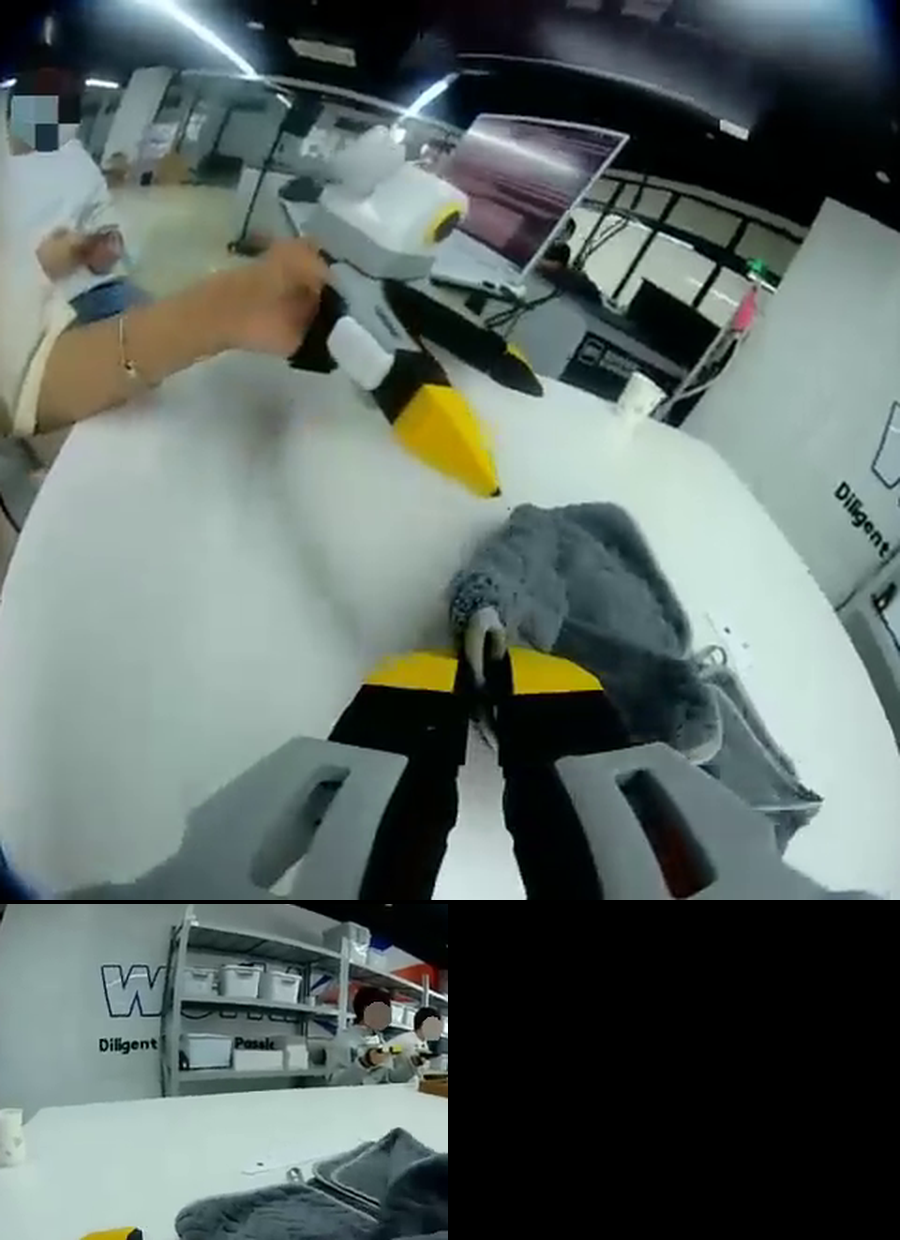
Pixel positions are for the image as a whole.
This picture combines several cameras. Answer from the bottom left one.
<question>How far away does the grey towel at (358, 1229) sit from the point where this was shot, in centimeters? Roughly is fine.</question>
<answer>Close to 22 centimeters.</answer>
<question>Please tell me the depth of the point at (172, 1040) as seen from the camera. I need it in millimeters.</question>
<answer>The depth is 2024 millimeters.</answer>
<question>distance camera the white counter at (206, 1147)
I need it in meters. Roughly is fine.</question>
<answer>It's roughly 0.51 meters from the lens.</answer>
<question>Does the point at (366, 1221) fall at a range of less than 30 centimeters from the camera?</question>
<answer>Yes</answer>
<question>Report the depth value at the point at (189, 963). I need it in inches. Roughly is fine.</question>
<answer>Maybe 102 inches.</answer>
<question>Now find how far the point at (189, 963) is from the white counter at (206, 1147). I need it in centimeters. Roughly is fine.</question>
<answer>About 240 centimeters apart.</answer>
